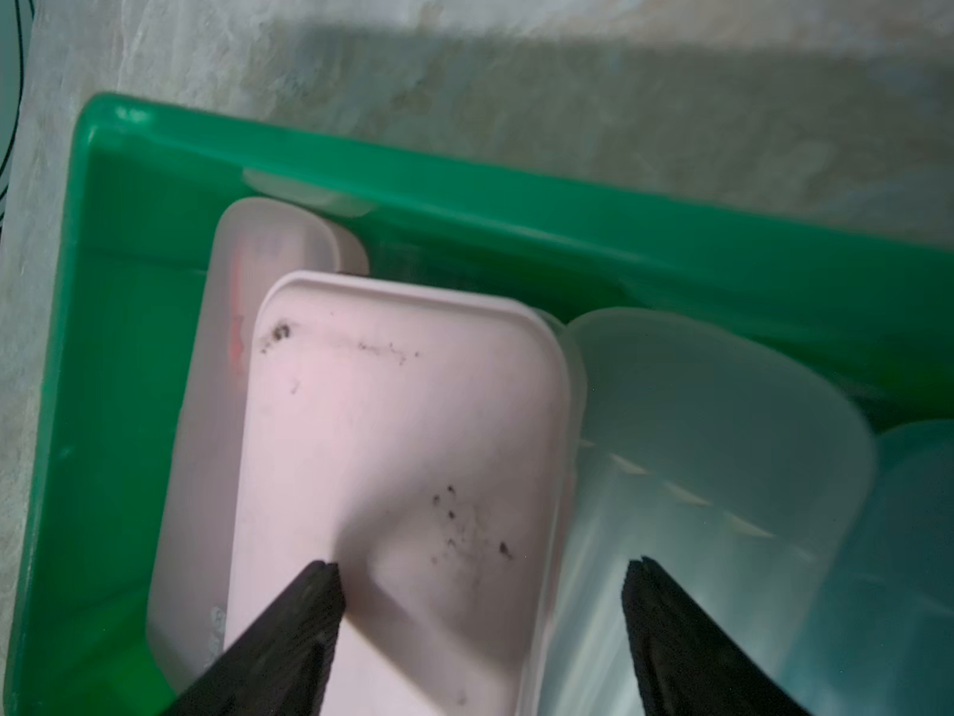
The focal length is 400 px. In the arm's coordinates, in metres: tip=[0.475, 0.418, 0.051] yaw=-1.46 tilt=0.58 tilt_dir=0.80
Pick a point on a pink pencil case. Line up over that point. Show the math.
Pink pencil case: at (400, 434)
Where the gripper would land: (471, 584)
Offset right in the picture ~ -0.013 m
Offset up in the picture ~ 0.034 m
Picture right, in the arm's axes = (cos(yaw), sin(yaw)) = (cos(-1.46), sin(-1.46)) = (0.111, -0.994)
Picture up, in the arm's axes = (-sin(yaw), cos(yaw)) = (0.994, 0.111)
Move = offset right * picture right + offset up * picture up = -0.013 * (0.111, -0.994) + 0.034 * (0.994, 0.111) = (0.032, 0.017) m
Goal = tip + move = (0.475, 0.418) + (0.032, 0.017) = (0.507, 0.435) m
Distance to move = sqrt(0.032**2 + 0.017**2) = 0.036 m
Lined up already (within 0.02 m)? 0.036 >= 0.02, so no
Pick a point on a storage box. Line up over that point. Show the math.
Storage box: at (79, 372)
Where the gripper would land: (471, 584)
Offset right in the picture ~ -0.165 m
Offset up in the picture ~ 0.042 m
Picture right, in the arm's axes = (cos(yaw), sin(yaw)) = (cos(-1.46), sin(-1.46)) = (0.111, -0.994)
Picture up, in the arm's axes = (-sin(yaw), cos(yaw)) = (0.994, 0.111)
Move = offset right * picture right + offset up * picture up = -0.165 * (0.111, -0.994) + 0.042 * (0.994, 0.111) = (0.023, 0.169) m
Goal = tip + move = (0.475, 0.418) + (0.023, 0.169) = (0.498, 0.587) m
Distance to move = sqrt(0.023**2 + 0.169**2) = 0.171 m
Lined up already (within 0.02 m)? 0.171 >= 0.02, so no
